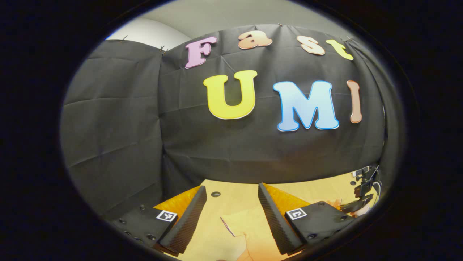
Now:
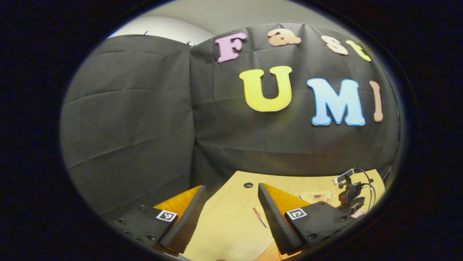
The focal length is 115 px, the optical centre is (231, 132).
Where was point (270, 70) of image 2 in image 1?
[235, 75]
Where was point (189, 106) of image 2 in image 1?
[156, 114]
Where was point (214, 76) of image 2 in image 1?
[180, 83]
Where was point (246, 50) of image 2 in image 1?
[214, 54]
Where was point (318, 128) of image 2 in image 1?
[284, 134]
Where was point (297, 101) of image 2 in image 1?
[263, 106]
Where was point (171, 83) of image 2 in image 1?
[139, 91]
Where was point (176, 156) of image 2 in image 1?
[145, 166]
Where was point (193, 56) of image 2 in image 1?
[163, 62]
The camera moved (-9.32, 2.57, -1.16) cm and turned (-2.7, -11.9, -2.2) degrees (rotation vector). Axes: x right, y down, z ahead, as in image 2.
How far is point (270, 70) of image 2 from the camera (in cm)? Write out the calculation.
Match in image 1: (235, 75)
Lens distortion: too large to triangulate
Estimated depth ≈ 72.3 cm
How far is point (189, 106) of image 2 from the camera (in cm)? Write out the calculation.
Match in image 1: (156, 114)
Lens distortion: too large to triangulate
Estimated depth ≈ 108.9 cm
